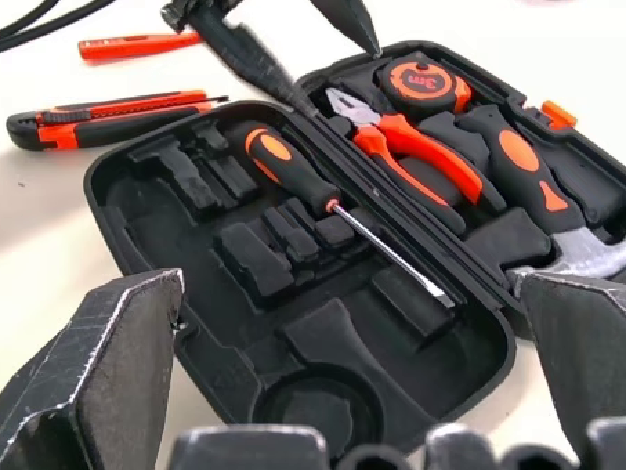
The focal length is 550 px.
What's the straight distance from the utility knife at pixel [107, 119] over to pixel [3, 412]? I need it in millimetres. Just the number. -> 354
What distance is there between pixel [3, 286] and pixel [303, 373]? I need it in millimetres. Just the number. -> 177
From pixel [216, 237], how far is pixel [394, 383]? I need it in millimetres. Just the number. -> 126
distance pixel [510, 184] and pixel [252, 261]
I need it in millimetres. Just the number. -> 164
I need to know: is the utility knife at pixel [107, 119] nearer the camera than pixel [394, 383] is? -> No
